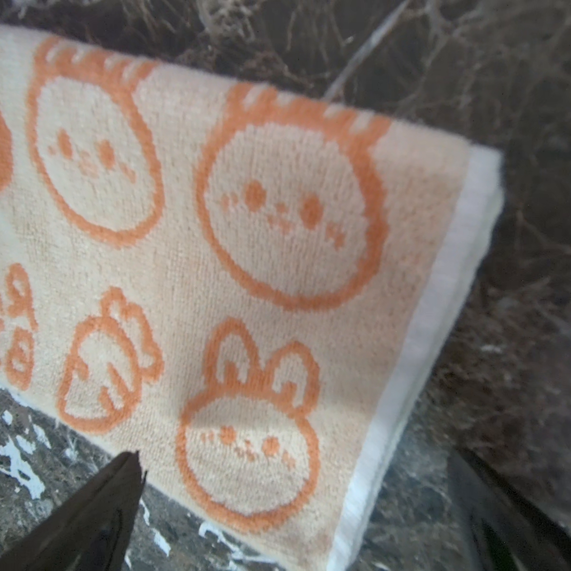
Side to side, the width of the orange bunny at pixel column 246, row 441 is about 4.5 cm.
Relative to the camera, the towel sits at a depth of 8.8 cm.
The z-distance from the camera to the orange bunny at pixel column 246, row 441 is 10.1 cm.
